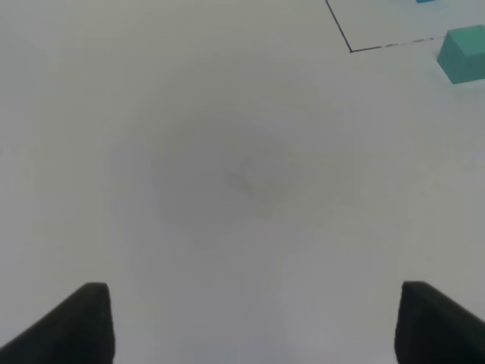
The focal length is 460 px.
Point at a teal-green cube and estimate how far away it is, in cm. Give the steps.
Position in the image: (462, 53)
Endpoints: (461, 28), (461, 83)
Span in pixels = 83 - 28 = 55 px
Real span ≈ 5.7 cm
Distance from the camera = focal length * real span / span in pixels = 460 * 5.7 / 55 = 47.7 cm
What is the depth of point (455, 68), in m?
0.477
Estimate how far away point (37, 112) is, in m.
0.488
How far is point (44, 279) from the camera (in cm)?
37.7
